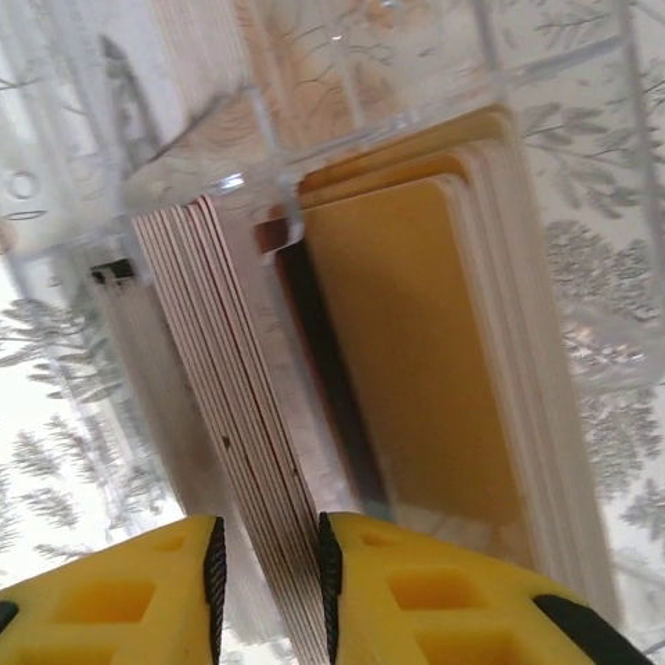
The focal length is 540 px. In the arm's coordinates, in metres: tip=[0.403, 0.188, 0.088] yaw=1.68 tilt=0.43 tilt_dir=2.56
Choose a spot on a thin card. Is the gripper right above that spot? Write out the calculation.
Thin card: at (234, 402)
Where the gripper would land: (271, 538)
Gap right in the picture ~ -0.005 m
Gap up in the picture ~ 0.025 m
Picture right, in the arm's axes = (cos(yaw), sin(yaw)) = (cos(1.68), sin(1.68)) = (-0.109, 0.994)
Picture up, in the arm's axes = (-sin(yaw), cos(yaw)) = (-0.994, -0.109)
Move = gap right * picture right + gap up * picture up = -0.005 * (-0.109, 0.994) + 0.025 * (-0.994, -0.109) = (-0.024, -0.008) m
New position = tip + move = (0.403, 0.188) + (-0.024, -0.008) = (0.379, 0.180) m
Distance to move = sqrt((-0.024)**2 + (-0.008)**2) = 0.025 m
Lined up (within 0.02 m)? 0.025 >= 0.02, so no
